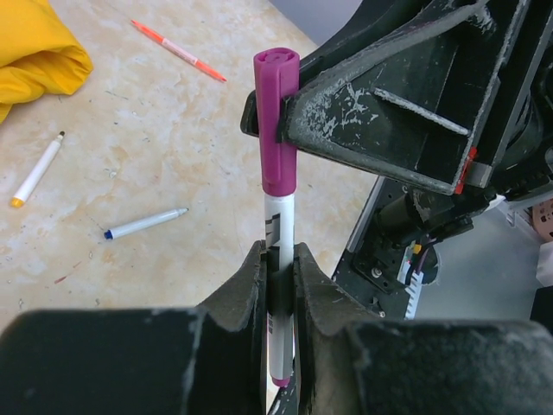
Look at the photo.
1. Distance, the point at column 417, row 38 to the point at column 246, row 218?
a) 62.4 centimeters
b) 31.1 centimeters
b) 31.1 centimeters
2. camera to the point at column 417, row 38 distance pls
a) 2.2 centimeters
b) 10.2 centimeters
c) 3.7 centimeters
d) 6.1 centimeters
b) 10.2 centimeters
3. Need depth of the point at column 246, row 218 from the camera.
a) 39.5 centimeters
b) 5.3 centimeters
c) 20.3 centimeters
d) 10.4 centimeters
a) 39.5 centimeters
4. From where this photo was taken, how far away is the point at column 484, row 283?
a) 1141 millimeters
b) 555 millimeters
b) 555 millimeters
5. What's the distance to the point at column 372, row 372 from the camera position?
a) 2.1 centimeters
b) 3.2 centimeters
b) 3.2 centimeters
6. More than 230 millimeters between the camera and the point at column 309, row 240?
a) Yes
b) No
a) Yes
